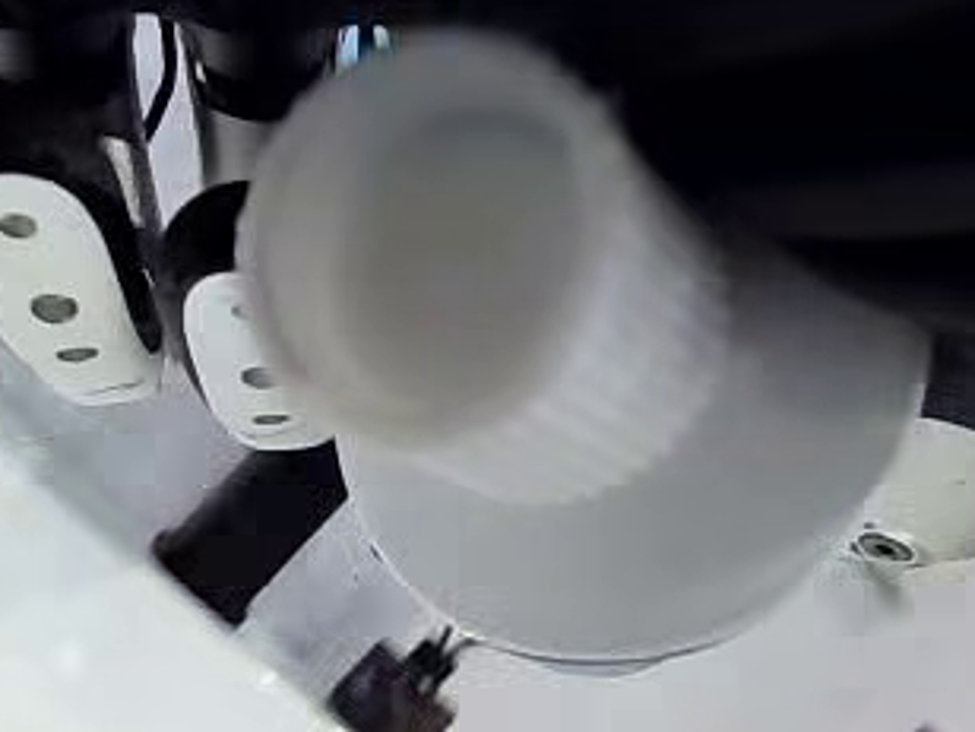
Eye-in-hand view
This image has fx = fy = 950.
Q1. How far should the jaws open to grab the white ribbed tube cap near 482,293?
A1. It measures about 2.7 cm.

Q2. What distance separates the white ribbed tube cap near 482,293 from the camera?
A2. About 5.9 cm from the camera.

